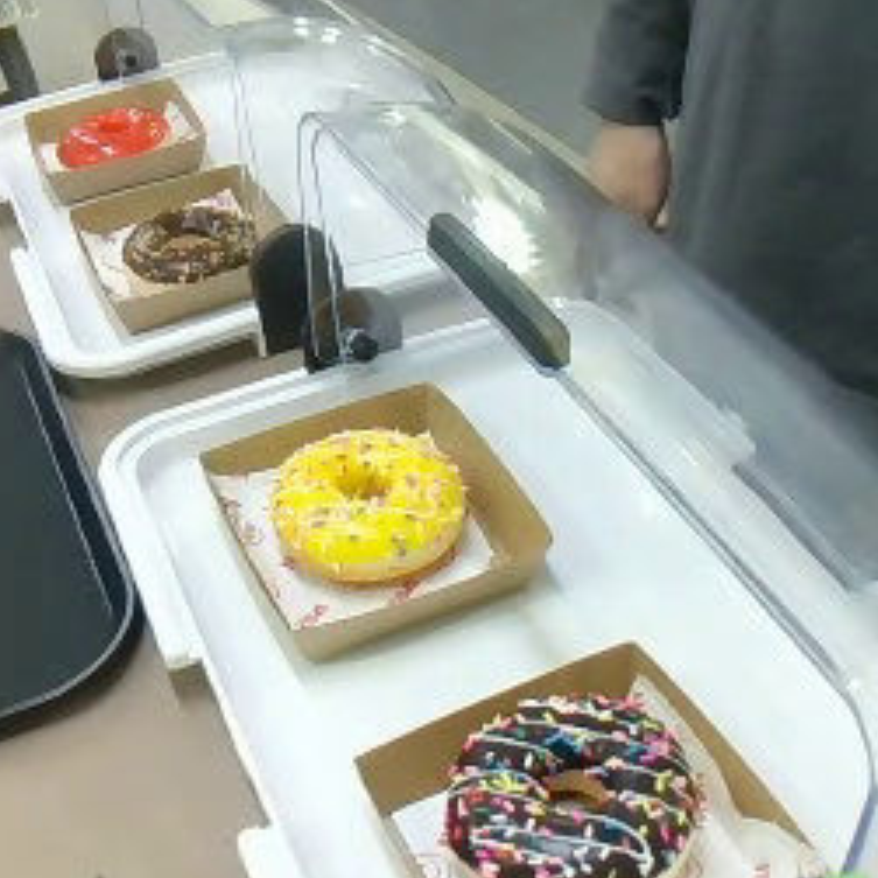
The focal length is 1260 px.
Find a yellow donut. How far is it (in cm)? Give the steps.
Position in the image: (372, 508)
Edges: (274, 507), (463, 507)
Size in the image = 463 - 274 = 189 px
Actual size ≈ 8.9 cm
Depth = focal length * actual size / size in the image = 1260 * 8.9 / 189 = 59.3 cm
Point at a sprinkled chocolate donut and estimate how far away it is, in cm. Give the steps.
Position in the image: (571, 809)
Edges: (449, 808), (701, 808)
Size in the image = 701 - 449 = 252 px
Actual size ≈ 9.3 cm
Depth = focal length * actual size / size in the image = 1260 * 9.3 / 252 = 46.5 cm
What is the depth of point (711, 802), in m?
0.46
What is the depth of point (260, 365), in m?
0.74
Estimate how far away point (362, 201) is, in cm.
63.4
